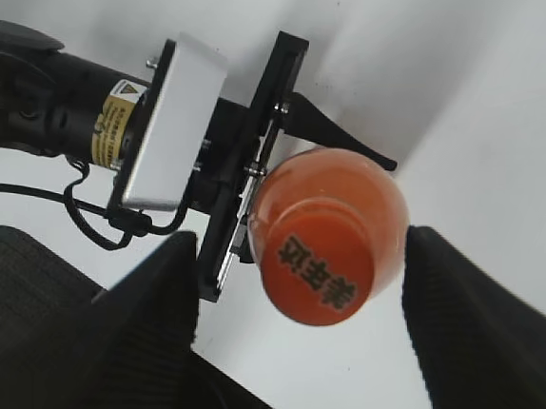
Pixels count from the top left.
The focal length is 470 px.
<question>Quick one: in the hand's frame, is the orange cap up or down from the tool line, and how far?</question>
<answer>Up 0.4 cm</answer>
<question>Sideways adjustment for the orange cap?</question>
<answer>Right 0.4 cm</answer>
<question>How far left/right must the TCP travel to sit in line with the bottle?</question>
<answer>Right 0.7 cm</answer>
<question>Seen from my wrist camera, is the bottle above or below my line, and how far?</question>
<answer>Up 1.2 cm</answer>
